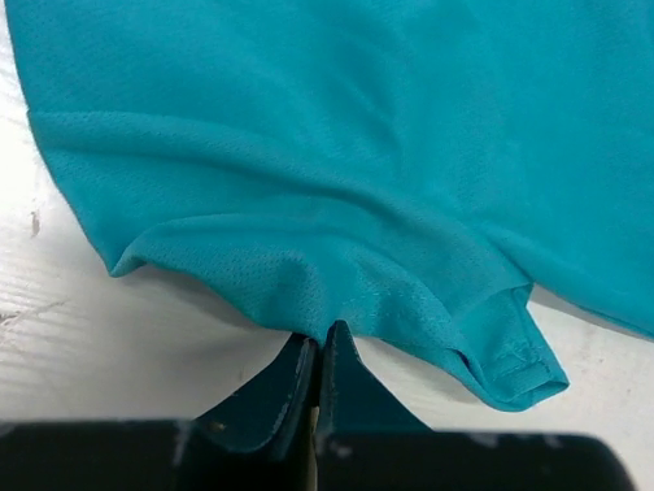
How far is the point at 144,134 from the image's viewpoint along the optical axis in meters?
0.137

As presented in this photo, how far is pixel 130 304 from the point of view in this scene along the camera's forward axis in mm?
146

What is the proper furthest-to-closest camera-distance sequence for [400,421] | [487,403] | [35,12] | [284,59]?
[487,403] > [284,59] > [35,12] > [400,421]

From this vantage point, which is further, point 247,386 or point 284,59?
point 284,59

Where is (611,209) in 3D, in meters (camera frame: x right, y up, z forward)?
(0.119, 0.015, 0.209)

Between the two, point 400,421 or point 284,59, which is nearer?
point 400,421

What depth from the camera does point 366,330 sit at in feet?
0.550

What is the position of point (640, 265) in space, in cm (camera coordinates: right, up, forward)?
(13.6, -0.9, 21.5)

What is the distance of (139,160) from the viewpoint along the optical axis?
14.2 centimetres

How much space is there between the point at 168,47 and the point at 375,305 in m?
0.097

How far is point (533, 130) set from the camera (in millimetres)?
194

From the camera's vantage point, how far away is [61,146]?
13.5 centimetres

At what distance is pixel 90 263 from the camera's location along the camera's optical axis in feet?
0.465

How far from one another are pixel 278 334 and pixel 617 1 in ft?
0.606

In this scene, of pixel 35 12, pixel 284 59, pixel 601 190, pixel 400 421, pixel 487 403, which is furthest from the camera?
pixel 601 190

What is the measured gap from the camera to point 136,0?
0.139 meters

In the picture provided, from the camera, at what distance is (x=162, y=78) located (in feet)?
0.466

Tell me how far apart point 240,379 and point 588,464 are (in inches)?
5.43

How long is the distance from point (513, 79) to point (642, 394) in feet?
0.524

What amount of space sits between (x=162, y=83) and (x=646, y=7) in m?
0.199

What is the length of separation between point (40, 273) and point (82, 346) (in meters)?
0.022

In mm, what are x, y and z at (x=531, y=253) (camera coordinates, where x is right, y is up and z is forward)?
(75, -3, 184)

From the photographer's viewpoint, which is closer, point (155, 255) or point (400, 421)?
point (400, 421)
